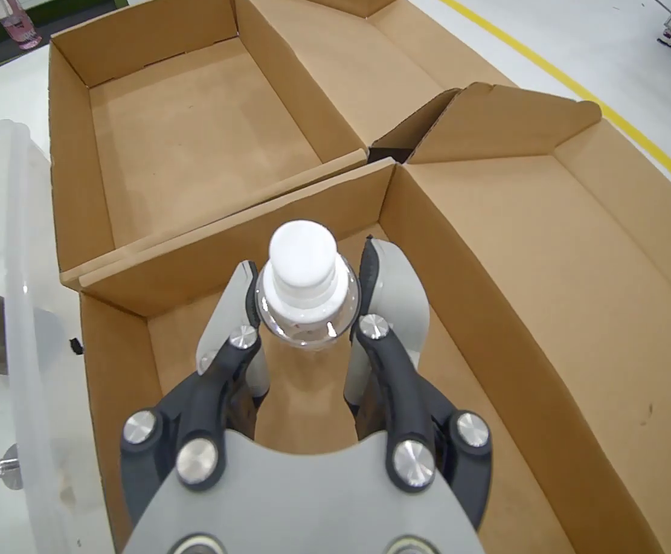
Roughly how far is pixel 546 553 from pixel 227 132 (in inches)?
16.76

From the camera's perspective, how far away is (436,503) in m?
0.055

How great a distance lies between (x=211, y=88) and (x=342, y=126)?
0.692 feet

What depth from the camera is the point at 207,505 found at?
0.170 ft

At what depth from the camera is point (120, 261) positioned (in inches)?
6.53

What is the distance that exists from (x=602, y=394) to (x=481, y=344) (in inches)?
2.55

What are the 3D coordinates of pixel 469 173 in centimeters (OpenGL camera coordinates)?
(9.9, 7.7, -21.3)

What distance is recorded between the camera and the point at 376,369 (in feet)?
0.268

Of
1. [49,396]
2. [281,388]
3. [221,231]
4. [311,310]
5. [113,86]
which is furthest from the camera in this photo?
[113,86]

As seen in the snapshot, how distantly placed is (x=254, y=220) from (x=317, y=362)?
0.359 ft

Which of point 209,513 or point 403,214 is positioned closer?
point 209,513

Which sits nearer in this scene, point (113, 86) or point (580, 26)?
point (113, 86)

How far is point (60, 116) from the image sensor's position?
0.753 feet

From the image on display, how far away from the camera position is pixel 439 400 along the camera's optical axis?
0.262 feet

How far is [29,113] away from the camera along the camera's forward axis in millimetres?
310

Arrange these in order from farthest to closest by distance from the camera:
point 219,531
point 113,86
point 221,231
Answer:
point 113,86 > point 221,231 > point 219,531

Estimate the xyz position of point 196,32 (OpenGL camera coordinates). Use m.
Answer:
(-0.176, 0.308, -0.329)

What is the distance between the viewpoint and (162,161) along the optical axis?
0.907 ft

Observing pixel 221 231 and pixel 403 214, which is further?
pixel 403 214

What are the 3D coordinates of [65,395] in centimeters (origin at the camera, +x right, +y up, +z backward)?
(-13.1, -5.8, -12.9)

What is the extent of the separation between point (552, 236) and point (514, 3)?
2.487 meters

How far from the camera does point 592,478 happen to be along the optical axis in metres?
0.145

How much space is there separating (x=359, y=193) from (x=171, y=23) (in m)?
0.342
